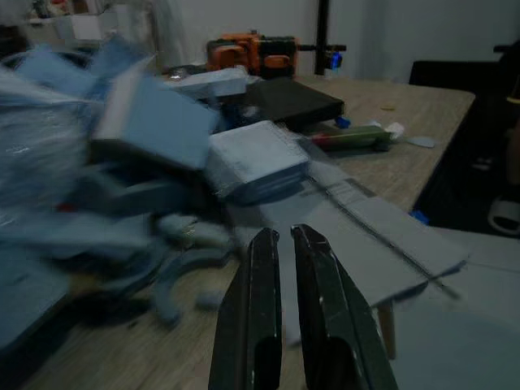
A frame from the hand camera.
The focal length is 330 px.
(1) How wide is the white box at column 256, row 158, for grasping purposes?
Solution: Probably around 8.4 cm.
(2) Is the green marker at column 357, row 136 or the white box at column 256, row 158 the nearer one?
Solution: That's the white box.
